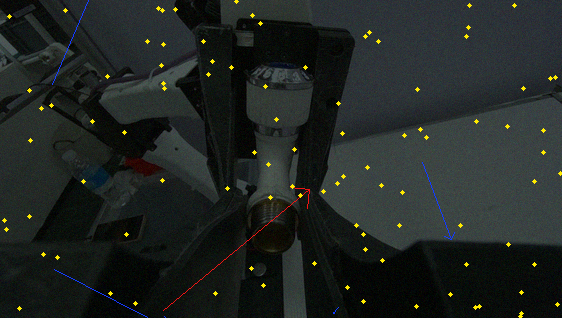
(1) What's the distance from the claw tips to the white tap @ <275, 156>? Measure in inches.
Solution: around 0.8 inches
